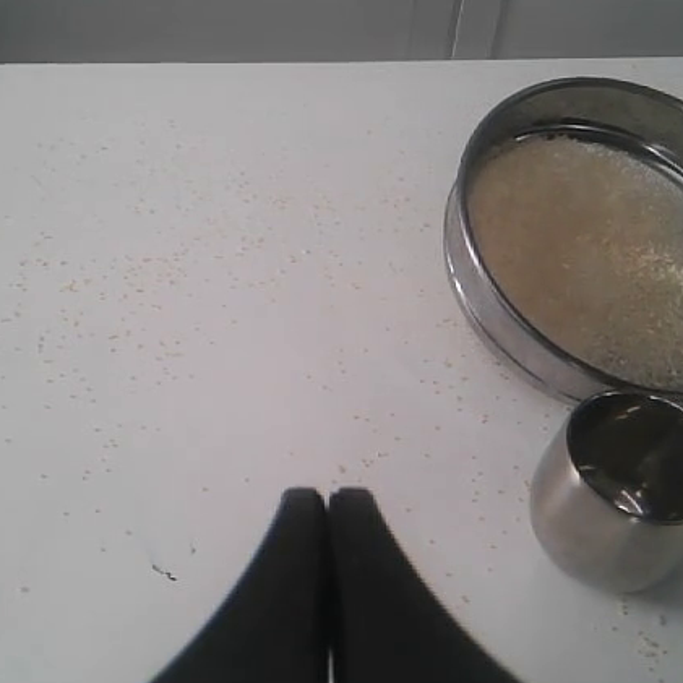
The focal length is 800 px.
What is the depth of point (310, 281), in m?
0.503
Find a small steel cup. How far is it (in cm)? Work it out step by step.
Pixel: (631, 476)
Endpoints: (568, 571), (680, 408)
Apparent size = √((680 - 568)² + (571 - 408)²) = 198 px
Physical size ≈ 8.9 cm
Depth = focal length × physical size / apparent size = 800 × 8.9 / 198 = 36.0 cm
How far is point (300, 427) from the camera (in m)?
0.430
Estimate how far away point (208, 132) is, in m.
0.605
